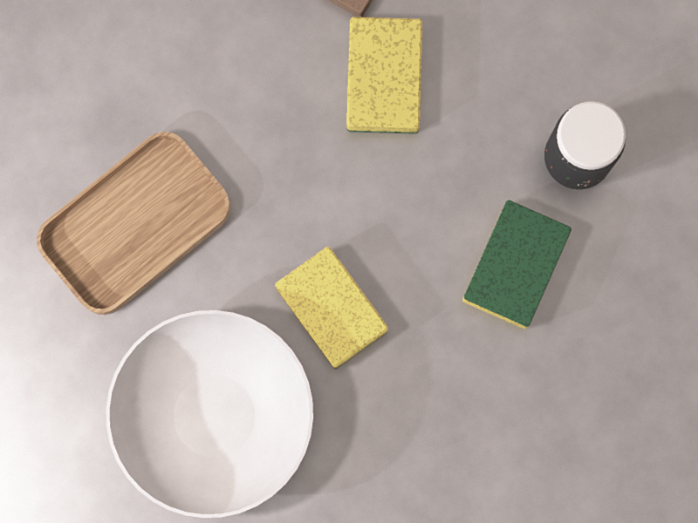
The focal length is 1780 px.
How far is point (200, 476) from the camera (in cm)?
163.9
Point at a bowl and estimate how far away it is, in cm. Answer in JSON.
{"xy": [209, 414], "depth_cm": 165.2}
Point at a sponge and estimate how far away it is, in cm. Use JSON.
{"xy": [384, 75], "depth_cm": 166.9}
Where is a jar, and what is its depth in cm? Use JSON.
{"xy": [585, 145], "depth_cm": 157.9}
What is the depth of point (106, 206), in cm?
168.0
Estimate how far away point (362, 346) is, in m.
1.636
